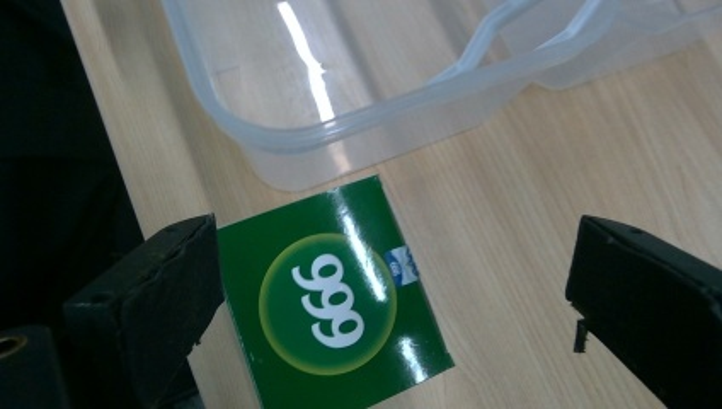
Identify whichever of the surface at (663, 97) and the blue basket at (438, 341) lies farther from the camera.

not visible

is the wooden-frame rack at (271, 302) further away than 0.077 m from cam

not in view

Give me the range from the camera to the surface at (361, 210).

0.154 m

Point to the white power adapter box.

not found

Quick one: the surface at (472, 63) or the surface at (94, 82), which is farther out from the camera?

the surface at (94, 82)

